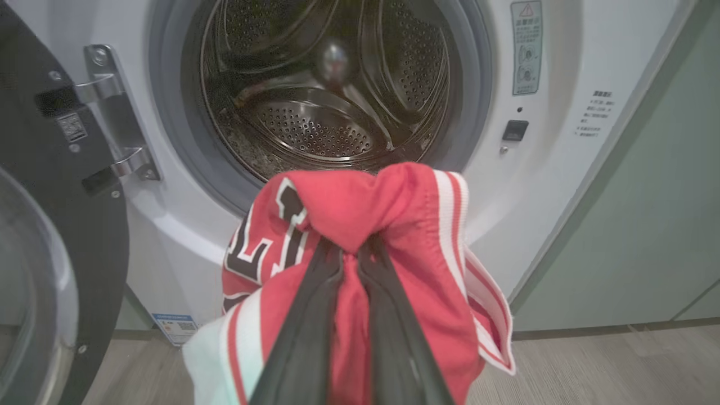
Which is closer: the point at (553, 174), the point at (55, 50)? Of the point at (553, 174) and the point at (55, 50), the camera is closer to the point at (55, 50).
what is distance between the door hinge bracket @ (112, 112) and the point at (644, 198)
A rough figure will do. The segment joining the door hinge bracket @ (112, 112) and the point at (644, 198) has a length of 24 inches.
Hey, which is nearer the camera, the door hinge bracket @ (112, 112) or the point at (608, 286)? The nearer to the camera, of the door hinge bracket @ (112, 112) and the point at (608, 286), is the door hinge bracket @ (112, 112).
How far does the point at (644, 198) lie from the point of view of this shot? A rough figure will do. From where the picture was taken, the point at (644, 198) is about 13 inches away.
